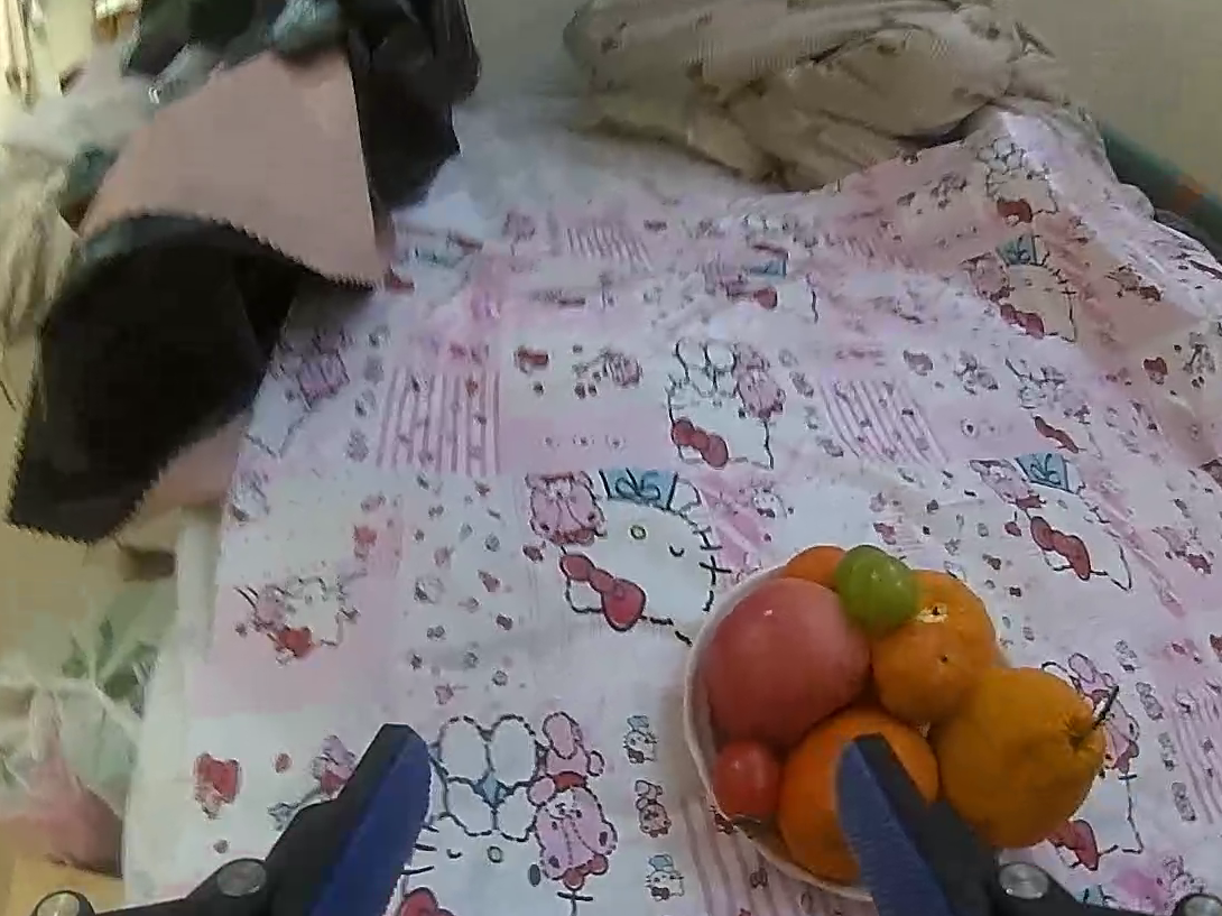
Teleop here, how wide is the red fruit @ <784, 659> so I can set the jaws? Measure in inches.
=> 2.9
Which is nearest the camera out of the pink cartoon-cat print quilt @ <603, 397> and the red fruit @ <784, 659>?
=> red fruit
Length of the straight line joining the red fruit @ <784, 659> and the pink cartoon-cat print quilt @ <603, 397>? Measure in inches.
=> 10.9
